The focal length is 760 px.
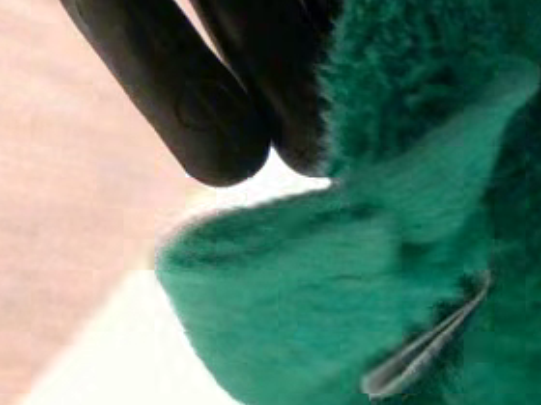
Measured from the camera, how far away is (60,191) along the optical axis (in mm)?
541

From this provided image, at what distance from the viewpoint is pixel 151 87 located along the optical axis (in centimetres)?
12.5

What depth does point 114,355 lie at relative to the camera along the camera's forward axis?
0.532 metres

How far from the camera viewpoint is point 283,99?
12.4cm

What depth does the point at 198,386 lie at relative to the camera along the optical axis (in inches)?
16.50

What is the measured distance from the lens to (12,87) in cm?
51.8

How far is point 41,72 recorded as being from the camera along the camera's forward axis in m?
0.522

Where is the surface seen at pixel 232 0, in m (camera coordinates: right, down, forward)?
(-0.006, -0.033, 0.125)

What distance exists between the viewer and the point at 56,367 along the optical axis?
562 mm

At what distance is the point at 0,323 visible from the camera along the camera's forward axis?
0.544m
